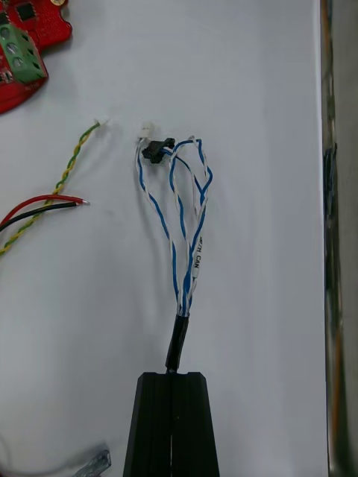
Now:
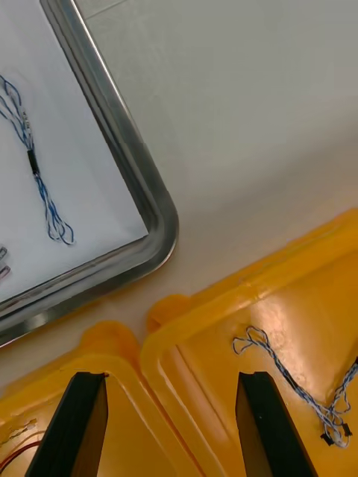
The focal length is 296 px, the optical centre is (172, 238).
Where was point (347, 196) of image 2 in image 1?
out of view
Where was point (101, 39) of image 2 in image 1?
out of view
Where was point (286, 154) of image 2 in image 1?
out of view
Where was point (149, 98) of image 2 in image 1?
out of view
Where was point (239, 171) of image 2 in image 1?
out of view
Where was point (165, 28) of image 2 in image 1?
out of view
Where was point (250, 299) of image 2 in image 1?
out of view
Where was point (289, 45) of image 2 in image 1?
out of view
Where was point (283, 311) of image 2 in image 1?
out of view
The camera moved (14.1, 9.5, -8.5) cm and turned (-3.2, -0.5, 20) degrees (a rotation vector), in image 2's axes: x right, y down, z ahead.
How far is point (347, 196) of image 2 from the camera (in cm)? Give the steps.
Match in image 1: out of view, so can't triangulate
Estimated depth ≈ 26.2 cm
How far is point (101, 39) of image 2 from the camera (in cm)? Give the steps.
Match in image 1: out of view, so can't triangulate
Estimated depth ≈ 22.3 cm
